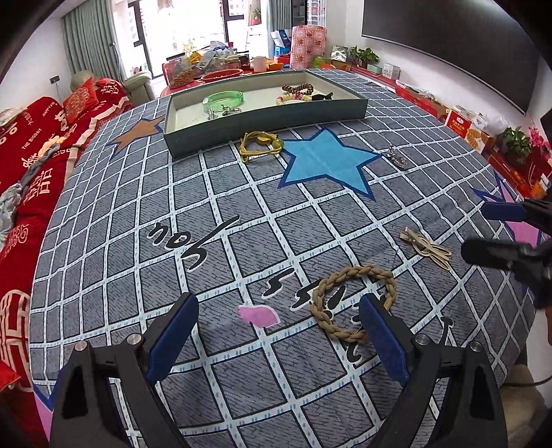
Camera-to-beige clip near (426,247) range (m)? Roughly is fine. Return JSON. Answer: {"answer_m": 0.14}
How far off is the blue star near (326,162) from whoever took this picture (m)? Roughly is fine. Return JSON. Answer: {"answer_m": 0.21}
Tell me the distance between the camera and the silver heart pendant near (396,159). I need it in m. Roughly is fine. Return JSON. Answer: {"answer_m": 0.22}
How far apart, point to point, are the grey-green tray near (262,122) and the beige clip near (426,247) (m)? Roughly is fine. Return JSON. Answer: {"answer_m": 0.22}
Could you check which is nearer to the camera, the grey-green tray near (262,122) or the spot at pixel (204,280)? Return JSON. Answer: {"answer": "spot at pixel (204,280)"}
